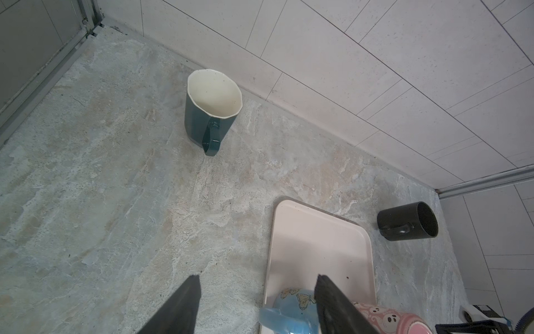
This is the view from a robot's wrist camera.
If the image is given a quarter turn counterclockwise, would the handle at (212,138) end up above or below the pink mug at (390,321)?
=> below
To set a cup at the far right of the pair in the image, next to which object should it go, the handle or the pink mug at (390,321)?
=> the pink mug
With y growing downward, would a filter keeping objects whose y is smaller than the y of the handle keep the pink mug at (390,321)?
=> no
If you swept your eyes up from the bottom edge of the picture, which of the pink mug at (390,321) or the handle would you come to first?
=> the pink mug
